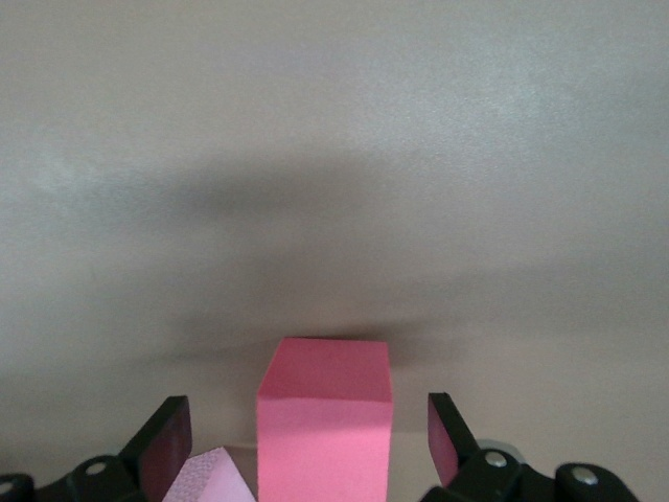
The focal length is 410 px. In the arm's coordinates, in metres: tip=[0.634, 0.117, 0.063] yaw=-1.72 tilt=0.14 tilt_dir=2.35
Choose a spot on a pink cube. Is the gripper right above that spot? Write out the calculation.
Pink cube: pixel (325, 445)
Where the gripper would land: (315, 377)
Offset right in the image ≈ 0.006 m
Offset up in the image ≈ -0.024 m
Image right, in the arm's axes = (cos(yaw), sin(yaw)) = (cos(-1.72), sin(-1.72)) = (-0.149, -0.989)
Image up, in the arm's axes = (-sin(yaw), cos(yaw)) = (0.989, -0.149)
Move = offset right × image right + offset up × image up = 0.006 × (-0.149, -0.989) + (-0.024) × (0.989, -0.149) = (-0.025, -0.002) m
Target = tip + move = (0.634, 0.117) + (-0.025, -0.002) = (0.609, 0.115) m
Length of the move = √((-0.025)² + (-0.002)²) = 0.025 m
Lined up (within 0.02 m)? 0.025 ≥ 0.02, so no
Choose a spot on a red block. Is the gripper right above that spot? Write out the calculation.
Red block: pixel (323, 418)
Where the gripper would land: (315, 377)
Offset right in the image ≈ 0.005 m
Offset up in the image ≈ -0.012 m
Image right, in the arm's axes = (cos(yaw), sin(yaw)) = (cos(-1.72), sin(-1.72)) = (-0.149, -0.989)
Image up, in the arm's axes = (-sin(yaw), cos(yaw)) = (0.989, -0.149)
Move = offset right × image right + offset up × image up = 0.005 × (-0.149, -0.989) + (-0.012) × (0.989, -0.149) = (-0.013, -0.003) m
Target = tip + move = (0.634, 0.117) + (-0.013, -0.003) = (0.621, 0.114) m
Length of the move = √((-0.013)² + (-0.003)²) = 0.013 m
Lined up (within 0.02 m)? 0.013 < 0.02, so yes
